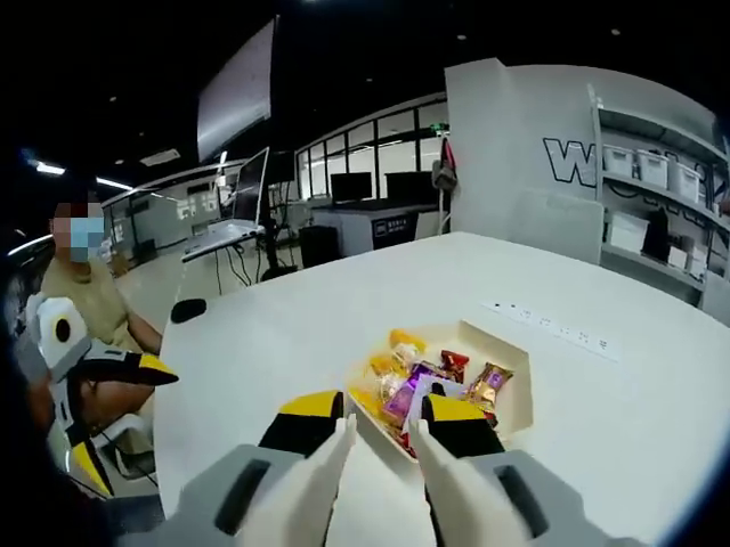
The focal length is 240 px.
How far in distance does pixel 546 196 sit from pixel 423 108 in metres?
2.39

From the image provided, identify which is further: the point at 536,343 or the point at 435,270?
the point at 435,270

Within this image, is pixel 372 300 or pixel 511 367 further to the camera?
pixel 372 300

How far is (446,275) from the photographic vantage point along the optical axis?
1.955ft

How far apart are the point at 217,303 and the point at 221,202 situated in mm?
5756

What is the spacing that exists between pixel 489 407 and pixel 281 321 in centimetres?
36.4

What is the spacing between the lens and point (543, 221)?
1.98m

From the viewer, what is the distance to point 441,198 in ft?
8.25

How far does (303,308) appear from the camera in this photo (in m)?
0.46

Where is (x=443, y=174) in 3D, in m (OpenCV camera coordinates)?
(0.685, -1.196, 2.322)

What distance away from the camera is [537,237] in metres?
2.08

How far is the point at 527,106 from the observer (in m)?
1.60

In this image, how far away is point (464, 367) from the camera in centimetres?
28.4

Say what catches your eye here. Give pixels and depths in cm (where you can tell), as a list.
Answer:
- shallow beige paper tray [511,393]: 22.9 cm
- person [86,313]

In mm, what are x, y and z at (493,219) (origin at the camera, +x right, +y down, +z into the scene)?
(1235, -726, 2331)

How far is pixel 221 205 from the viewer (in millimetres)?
4580

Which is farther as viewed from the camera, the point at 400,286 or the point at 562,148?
the point at 562,148

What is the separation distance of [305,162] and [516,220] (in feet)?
16.86
